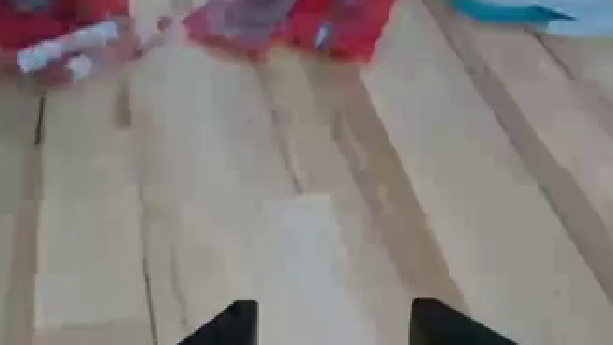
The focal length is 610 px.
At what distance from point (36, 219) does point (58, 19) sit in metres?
0.156

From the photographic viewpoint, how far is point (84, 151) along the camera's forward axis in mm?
297

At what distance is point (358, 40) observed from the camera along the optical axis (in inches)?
15.37

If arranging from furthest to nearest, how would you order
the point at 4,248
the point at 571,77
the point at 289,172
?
the point at 571,77, the point at 289,172, the point at 4,248

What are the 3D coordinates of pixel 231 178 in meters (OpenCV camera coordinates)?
(-0.037, 0.003, 0.296)

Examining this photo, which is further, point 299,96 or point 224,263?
point 299,96

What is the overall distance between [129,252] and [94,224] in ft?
0.076

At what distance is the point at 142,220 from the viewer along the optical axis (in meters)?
0.270

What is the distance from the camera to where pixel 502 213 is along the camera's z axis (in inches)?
11.83

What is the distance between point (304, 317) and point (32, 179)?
0.144 m

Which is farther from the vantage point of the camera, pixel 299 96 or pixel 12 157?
pixel 299 96

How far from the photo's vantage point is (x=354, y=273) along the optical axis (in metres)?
0.264

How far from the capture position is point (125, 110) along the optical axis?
32.2cm

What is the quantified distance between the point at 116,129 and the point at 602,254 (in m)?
0.246

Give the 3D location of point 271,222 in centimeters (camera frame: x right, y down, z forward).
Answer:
(-1.7, 2.3, 27.9)

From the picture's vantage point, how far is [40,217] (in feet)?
0.869

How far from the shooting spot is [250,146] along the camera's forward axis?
0.313 m

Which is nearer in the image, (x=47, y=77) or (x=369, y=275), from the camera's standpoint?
(x=369, y=275)

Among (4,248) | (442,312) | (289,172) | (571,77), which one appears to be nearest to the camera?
(442,312)

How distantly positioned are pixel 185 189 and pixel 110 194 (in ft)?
0.113

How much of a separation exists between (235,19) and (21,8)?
0.426ft

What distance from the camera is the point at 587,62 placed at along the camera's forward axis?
407 millimetres

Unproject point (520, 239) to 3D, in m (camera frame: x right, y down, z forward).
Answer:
(0.101, 0.032, 0.289)
